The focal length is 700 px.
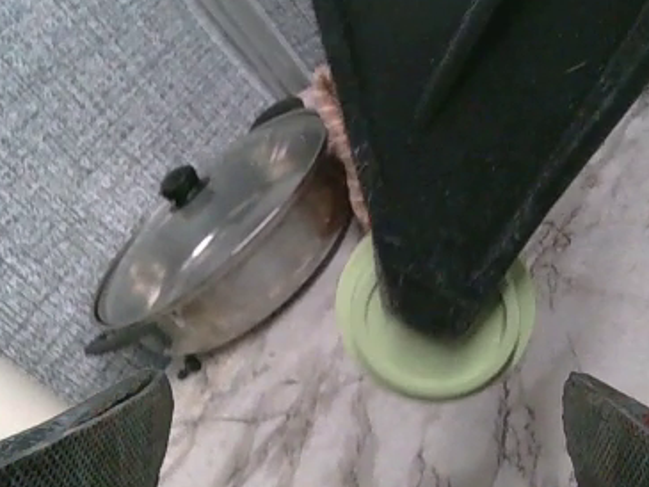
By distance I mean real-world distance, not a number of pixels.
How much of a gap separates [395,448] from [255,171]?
377 mm

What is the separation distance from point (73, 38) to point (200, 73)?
148 mm

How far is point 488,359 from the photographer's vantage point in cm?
12.3

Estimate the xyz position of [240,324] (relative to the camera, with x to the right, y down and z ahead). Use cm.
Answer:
(-6.7, 6.6, 56.7)

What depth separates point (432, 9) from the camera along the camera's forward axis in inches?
3.96

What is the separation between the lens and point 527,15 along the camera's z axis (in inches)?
3.87

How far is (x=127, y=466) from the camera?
123 mm

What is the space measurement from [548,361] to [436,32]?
0.288 meters

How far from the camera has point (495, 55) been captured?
10.1 cm

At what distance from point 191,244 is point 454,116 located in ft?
1.926

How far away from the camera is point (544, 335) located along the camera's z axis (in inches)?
14.63

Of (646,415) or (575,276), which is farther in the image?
(575,276)

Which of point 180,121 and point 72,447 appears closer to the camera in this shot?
point 72,447

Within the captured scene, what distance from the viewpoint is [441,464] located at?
0.349 m

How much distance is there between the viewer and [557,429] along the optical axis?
31.9 centimetres

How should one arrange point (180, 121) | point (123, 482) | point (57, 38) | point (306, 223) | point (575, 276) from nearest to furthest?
point (123, 482), point (575, 276), point (306, 223), point (57, 38), point (180, 121)

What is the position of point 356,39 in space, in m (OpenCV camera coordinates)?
(0.005, -0.029, 0.104)

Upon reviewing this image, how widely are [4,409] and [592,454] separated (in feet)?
1.484

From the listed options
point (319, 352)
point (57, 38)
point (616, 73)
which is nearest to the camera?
point (616, 73)

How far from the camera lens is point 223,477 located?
0.465 metres

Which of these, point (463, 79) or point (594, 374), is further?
point (594, 374)

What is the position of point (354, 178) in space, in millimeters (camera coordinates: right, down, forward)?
(25, -51, 562)
